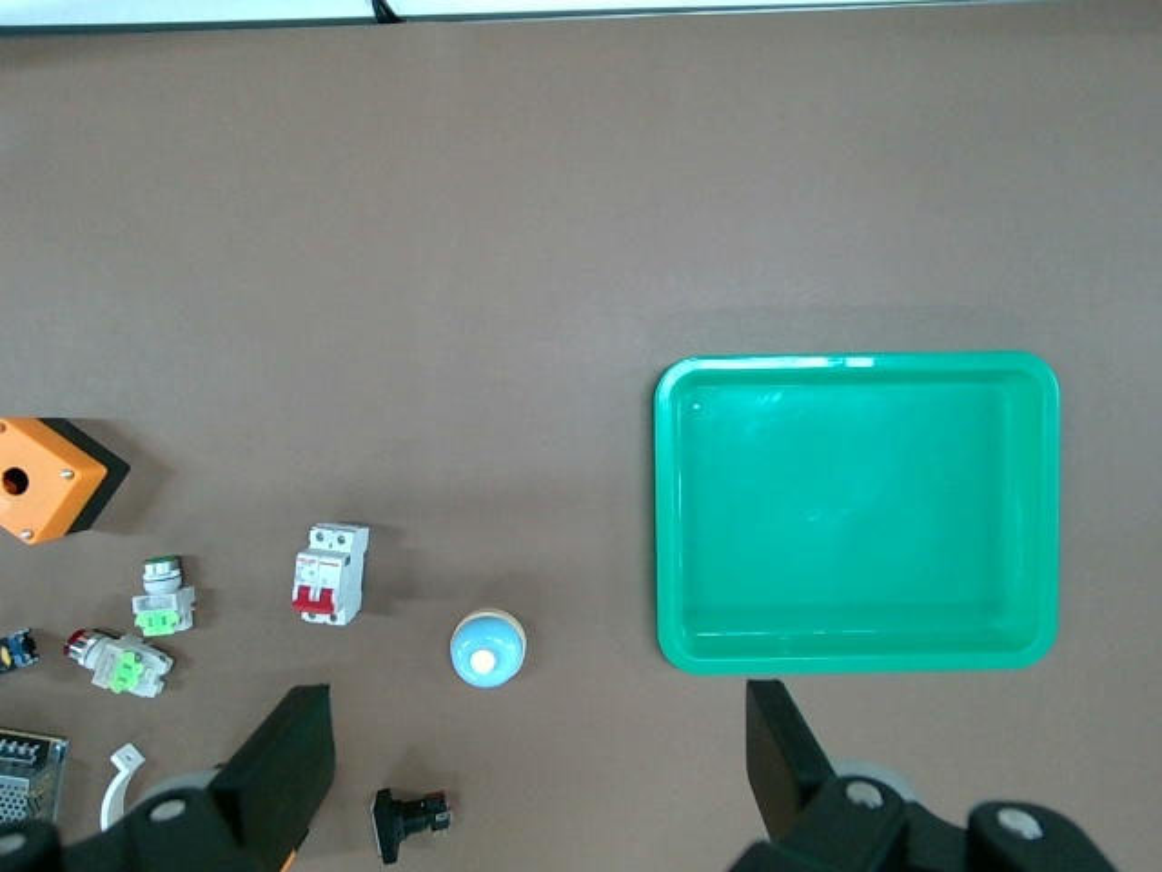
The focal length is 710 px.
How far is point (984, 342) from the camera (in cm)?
59.8
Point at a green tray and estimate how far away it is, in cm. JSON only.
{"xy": [857, 504], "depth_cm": 60.4}
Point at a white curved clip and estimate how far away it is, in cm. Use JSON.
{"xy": [128, 758], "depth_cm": 61.1}
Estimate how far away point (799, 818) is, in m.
0.10
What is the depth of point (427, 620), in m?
0.61
